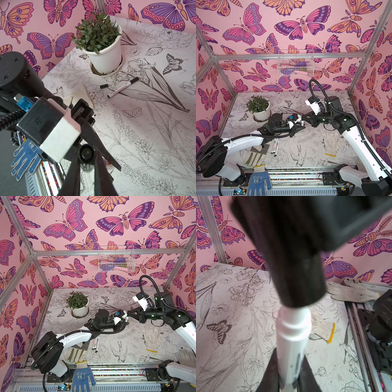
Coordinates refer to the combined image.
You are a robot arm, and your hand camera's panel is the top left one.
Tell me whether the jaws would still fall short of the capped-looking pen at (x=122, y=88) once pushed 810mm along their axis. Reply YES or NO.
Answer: NO
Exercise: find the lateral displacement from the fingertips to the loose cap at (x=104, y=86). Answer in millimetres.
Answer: right: 84mm
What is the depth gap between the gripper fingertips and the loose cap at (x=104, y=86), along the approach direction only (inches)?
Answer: 15.2in
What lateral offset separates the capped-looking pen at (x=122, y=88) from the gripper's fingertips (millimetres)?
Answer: right: 150mm
